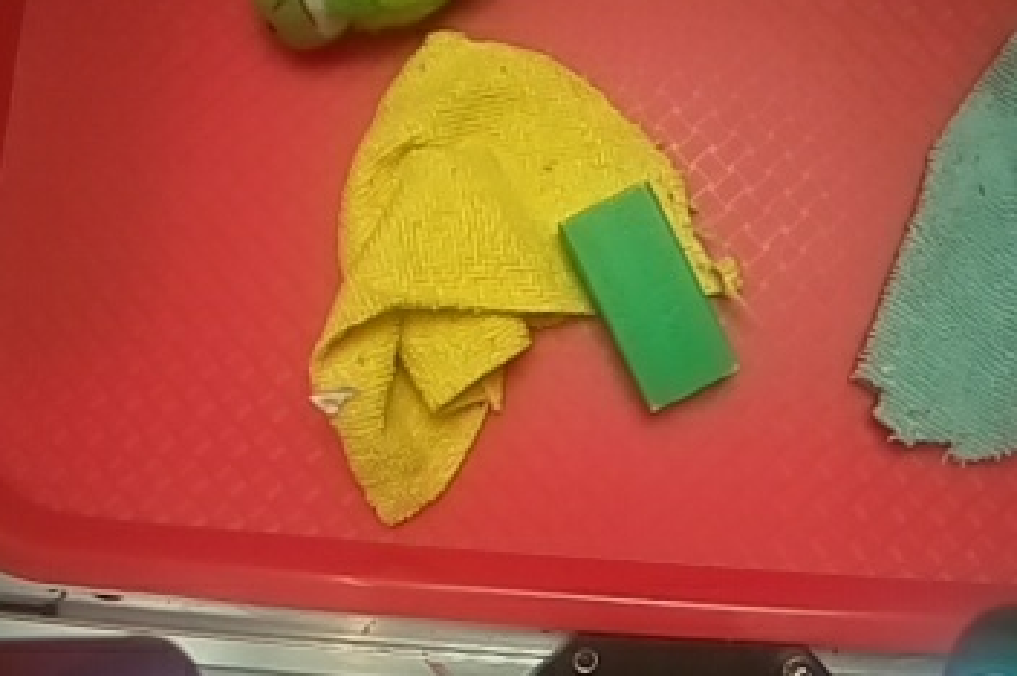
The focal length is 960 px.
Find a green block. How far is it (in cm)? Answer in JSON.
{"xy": [648, 299], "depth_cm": 27.1}
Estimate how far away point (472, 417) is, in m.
0.28
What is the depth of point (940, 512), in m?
0.28
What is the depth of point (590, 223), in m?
0.27
